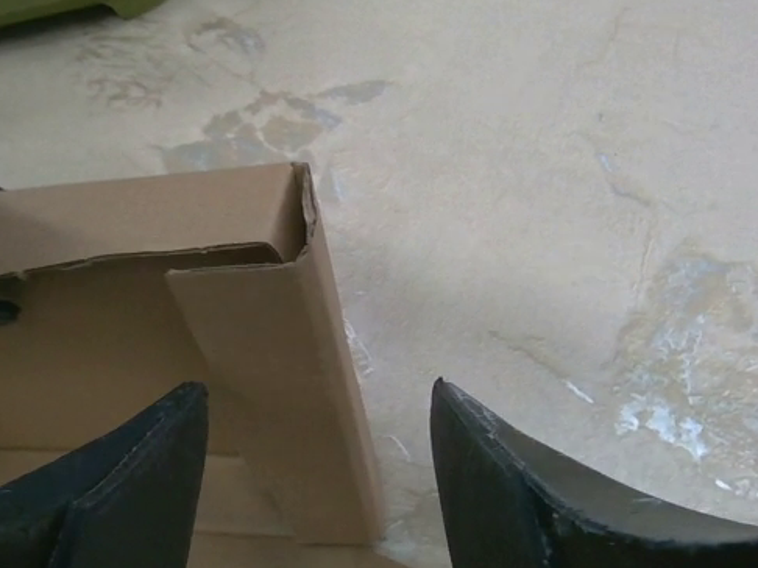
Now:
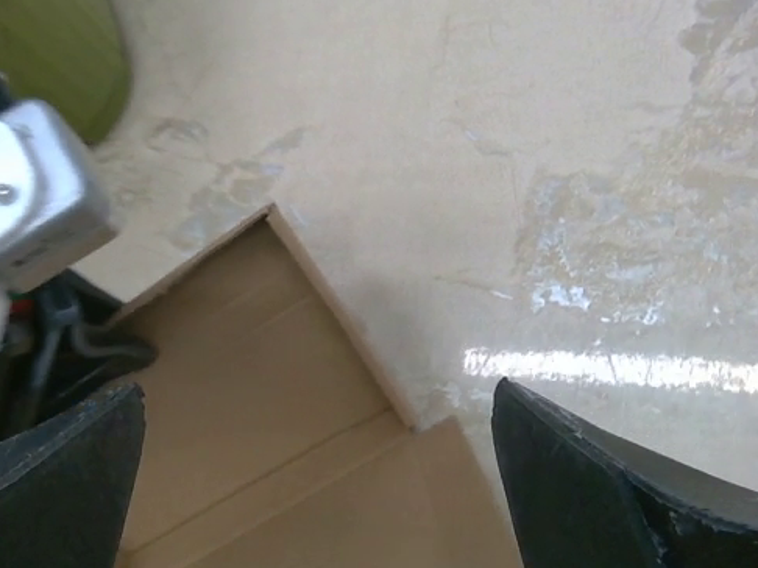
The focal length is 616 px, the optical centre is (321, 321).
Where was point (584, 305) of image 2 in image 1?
[696, 451]
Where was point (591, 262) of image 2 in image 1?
[726, 395]
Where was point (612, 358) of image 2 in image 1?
hidden
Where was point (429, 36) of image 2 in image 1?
[592, 24]
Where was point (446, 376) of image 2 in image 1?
hidden
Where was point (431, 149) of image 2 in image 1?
[545, 162]
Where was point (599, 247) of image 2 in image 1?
[745, 377]
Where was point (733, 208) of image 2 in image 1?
out of view
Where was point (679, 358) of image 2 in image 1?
out of view
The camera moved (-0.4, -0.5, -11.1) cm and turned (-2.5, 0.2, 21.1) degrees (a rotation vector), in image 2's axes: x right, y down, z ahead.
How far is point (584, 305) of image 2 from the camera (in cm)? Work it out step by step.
Match in image 1: (696, 451)
Lens distortion: small
Corrected for the turn = (696, 451) rotated by (2.5, -0.2, -21.1) degrees = (709, 282)
Shift in x = 709 - 584 = 125 px
Pixels from centre = 709 - 321 = 388 px
Depth = (focal length * move right - pixels from centre * move ahead) / shift = (616 * (-0.4) - 388 * (-11.1)) / 125 = (-246.4 - (-4306.8)) / 125 = 4060.4 / 125 = 32.5 cm
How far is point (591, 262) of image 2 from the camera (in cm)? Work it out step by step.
Match in image 1: (726, 395)
Lens distortion: small
Corrected for the turn = (726, 395) rotated by (2.5, -0.2, -21.1) degrees = (718, 218)
Shift in x = 718 - 591 = 127 px
Pixels from centre = 718 - 321 = 397 px
Depth = (focal length * move right - pixels from centre * move ahead) / shift = (616 * (-0.4) - 397 * (-11.1)) / 127 = (-246.4 - (-4406.7)) / 127 = 4160.3 / 127 = 32.8 cm
